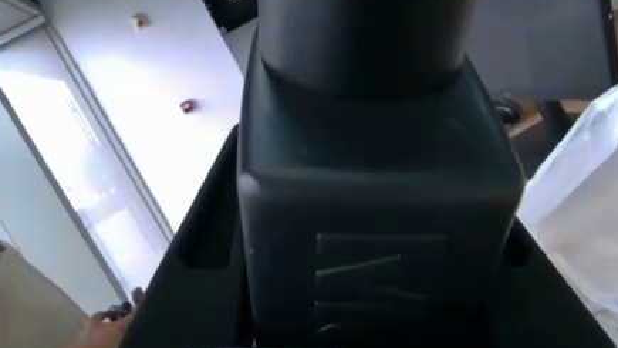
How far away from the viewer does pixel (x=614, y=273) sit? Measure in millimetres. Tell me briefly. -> Pixel (x=614, y=273) appears at a camera distance of 402 mm.
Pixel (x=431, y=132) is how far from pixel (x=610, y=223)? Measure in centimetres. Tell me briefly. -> The vector from pixel (x=610, y=223) to pixel (x=431, y=132) has a length of 47.7 cm.
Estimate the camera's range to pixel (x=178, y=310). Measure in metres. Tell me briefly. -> In this image, the depth of pixel (x=178, y=310) is roughly 0.071 m.
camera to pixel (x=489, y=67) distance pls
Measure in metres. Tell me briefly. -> Looking through the camera, pixel (x=489, y=67) is about 0.786 m away.
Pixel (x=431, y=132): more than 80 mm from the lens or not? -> No.
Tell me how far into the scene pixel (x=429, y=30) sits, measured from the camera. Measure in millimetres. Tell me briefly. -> The camera is separated from pixel (x=429, y=30) by 61 mm.
